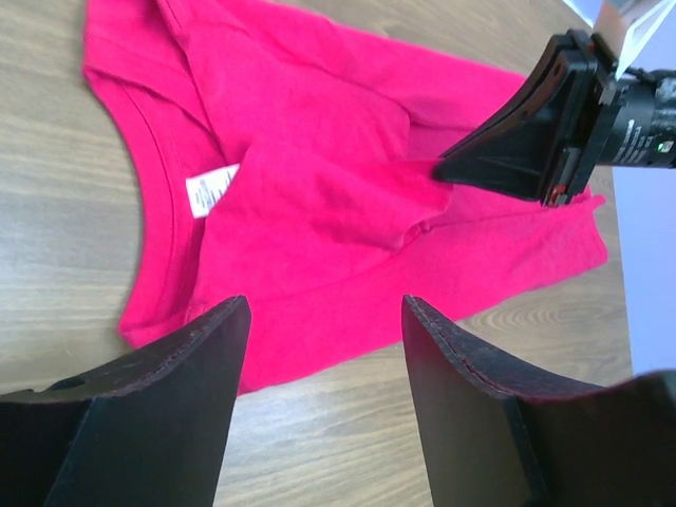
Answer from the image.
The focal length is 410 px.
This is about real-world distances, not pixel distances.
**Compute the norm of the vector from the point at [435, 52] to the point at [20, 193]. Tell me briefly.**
About 382 mm.

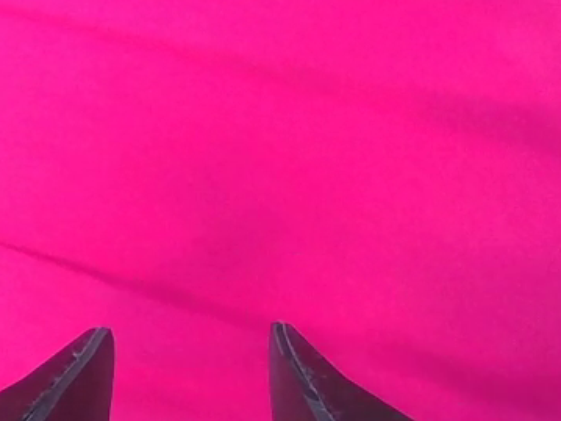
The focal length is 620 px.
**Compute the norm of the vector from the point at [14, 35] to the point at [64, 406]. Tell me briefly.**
About 214 mm.

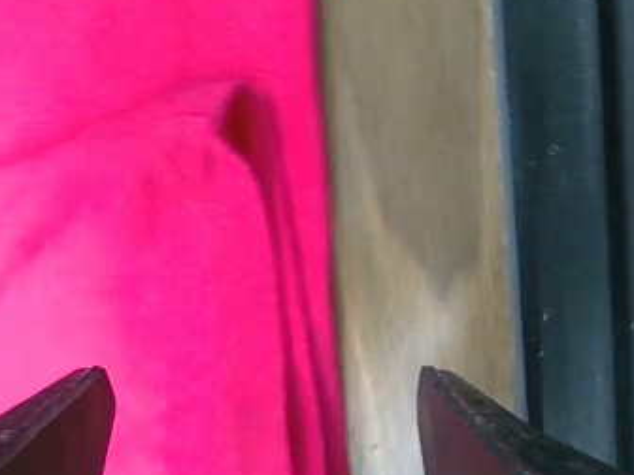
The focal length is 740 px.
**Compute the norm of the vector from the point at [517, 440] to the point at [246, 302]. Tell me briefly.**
About 93 mm.

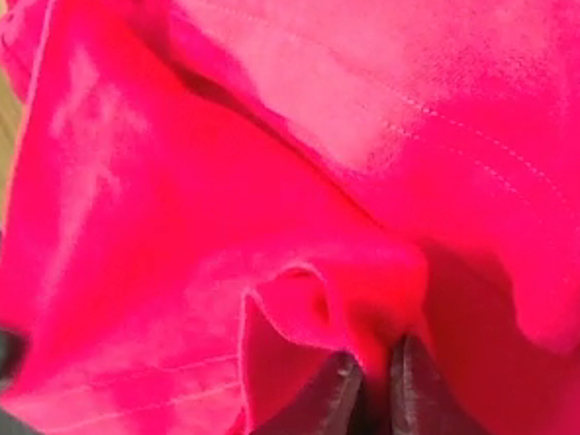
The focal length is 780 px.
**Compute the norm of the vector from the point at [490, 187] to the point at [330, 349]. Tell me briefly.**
About 48 mm.

